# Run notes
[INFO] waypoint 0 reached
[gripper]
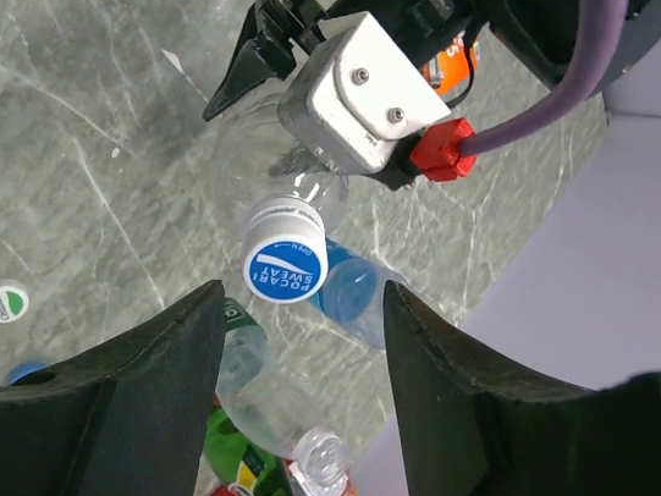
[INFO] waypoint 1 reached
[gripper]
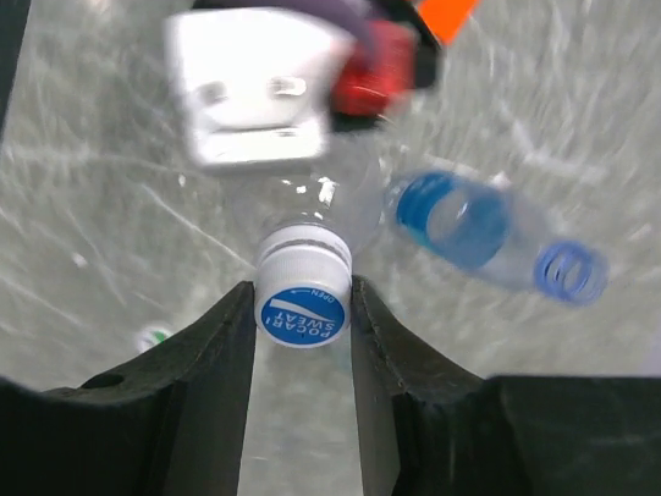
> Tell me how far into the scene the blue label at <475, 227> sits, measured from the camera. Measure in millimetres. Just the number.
306
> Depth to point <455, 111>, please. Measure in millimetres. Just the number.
432
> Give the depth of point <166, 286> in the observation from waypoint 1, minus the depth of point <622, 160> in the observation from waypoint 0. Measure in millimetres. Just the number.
-393
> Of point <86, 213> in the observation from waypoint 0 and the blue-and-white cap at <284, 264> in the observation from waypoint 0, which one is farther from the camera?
point <86, 213> in the observation from waypoint 0
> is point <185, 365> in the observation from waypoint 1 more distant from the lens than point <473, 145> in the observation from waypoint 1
No
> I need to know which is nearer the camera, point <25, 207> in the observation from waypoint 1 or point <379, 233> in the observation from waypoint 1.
point <25, 207> in the observation from waypoint 1
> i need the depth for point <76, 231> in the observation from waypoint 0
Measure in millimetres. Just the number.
381
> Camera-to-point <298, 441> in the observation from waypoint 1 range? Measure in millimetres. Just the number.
492
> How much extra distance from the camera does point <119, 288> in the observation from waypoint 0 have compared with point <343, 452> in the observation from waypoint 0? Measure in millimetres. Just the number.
80
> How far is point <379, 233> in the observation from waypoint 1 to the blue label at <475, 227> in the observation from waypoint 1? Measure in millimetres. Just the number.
150
